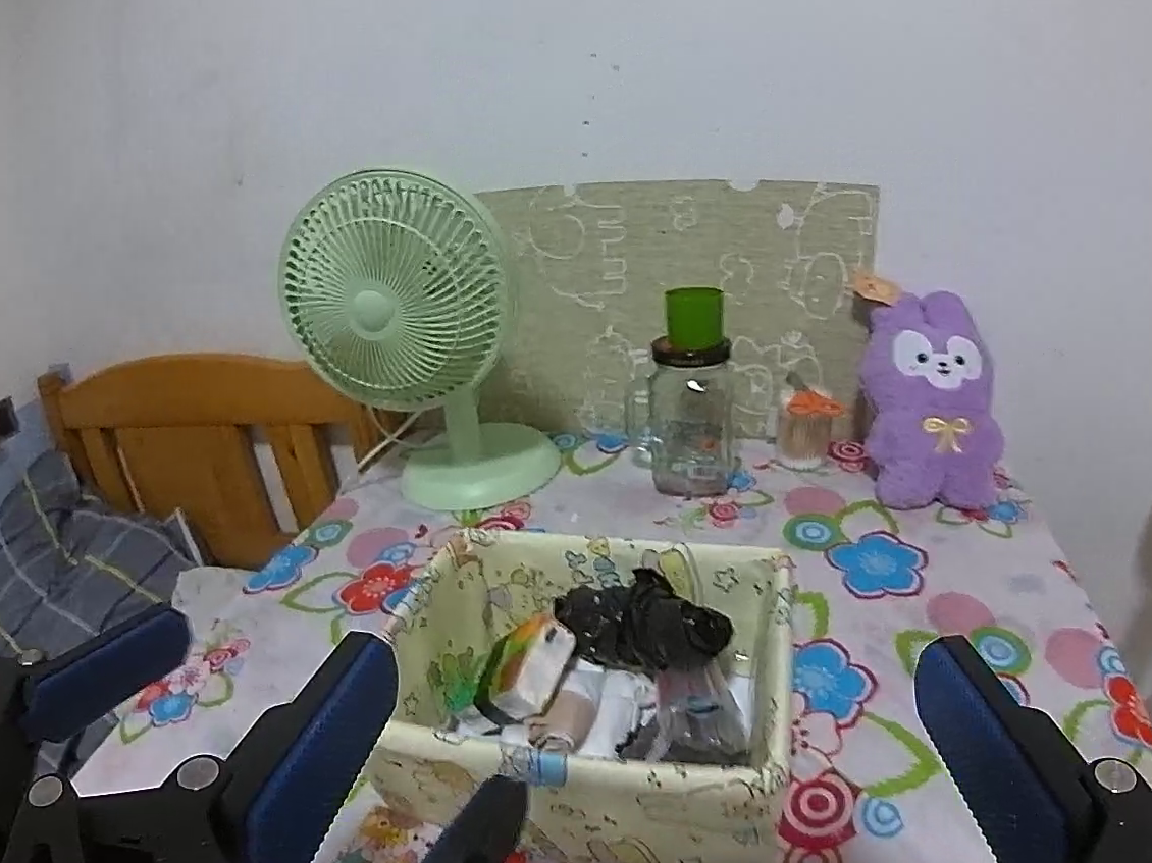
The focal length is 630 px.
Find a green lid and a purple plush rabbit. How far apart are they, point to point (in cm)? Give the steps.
Green lid: pixel (690, 307), depth ≈ 52.4 cm
Purple plush rabbit: pixel (934, 440), depth ≈ 52.6 cm
Gap in the image plane ≈ 24.7 cm
Depth gap = 52.6 - 52.4 = 0.2 cm
Distance = sqrt(gap in the image plane^2 + depth gap^2) = sqrt(24.7^2 + 0.2^2) = 24.7 cm
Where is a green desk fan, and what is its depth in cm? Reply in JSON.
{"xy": [396, 293], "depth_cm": 44.7}
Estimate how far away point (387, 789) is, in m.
0.249
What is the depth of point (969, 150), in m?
0.530
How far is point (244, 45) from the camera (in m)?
0.556
